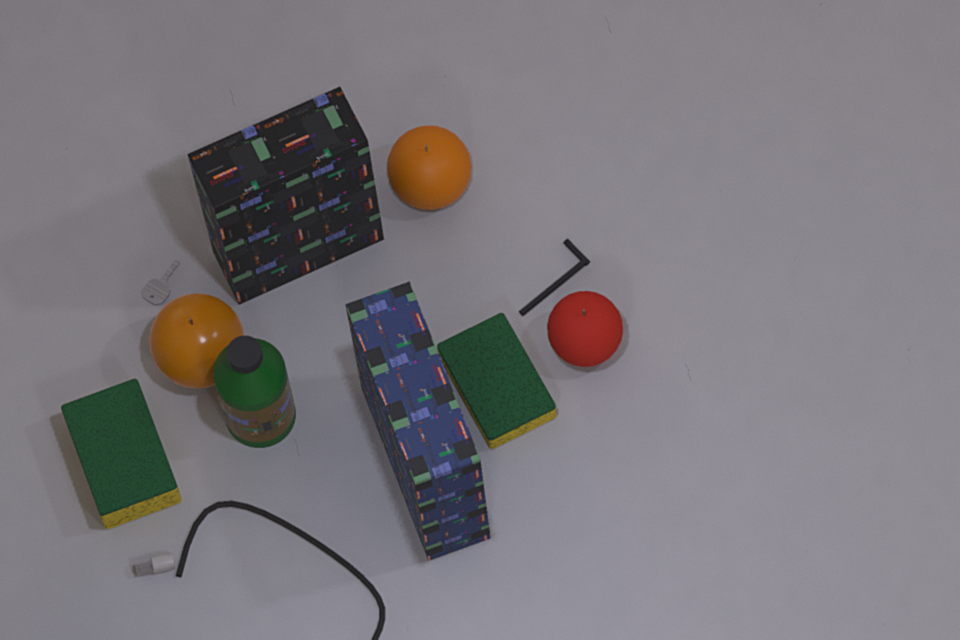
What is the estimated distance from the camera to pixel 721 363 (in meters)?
3.534

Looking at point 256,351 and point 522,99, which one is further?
point 522,99

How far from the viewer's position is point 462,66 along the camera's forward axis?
3.662m

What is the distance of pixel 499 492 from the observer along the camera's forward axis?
11.469 ft

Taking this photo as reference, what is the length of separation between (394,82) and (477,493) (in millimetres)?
471

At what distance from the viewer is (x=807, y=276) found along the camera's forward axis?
11.691 feet

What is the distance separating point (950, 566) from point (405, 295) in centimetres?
53.1

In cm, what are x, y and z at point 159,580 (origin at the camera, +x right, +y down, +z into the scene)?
(-27.9, 22.7, 347.8)

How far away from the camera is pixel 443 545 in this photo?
11.324 feet

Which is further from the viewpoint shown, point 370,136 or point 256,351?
point 370,136

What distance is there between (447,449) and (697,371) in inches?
12.60

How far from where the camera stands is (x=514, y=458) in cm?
350.8

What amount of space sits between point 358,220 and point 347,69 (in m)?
0.193

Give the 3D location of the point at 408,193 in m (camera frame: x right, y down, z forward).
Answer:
(-0.064, -0.113, 3.562)

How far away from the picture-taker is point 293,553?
3482mm

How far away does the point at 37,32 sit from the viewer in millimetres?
3697
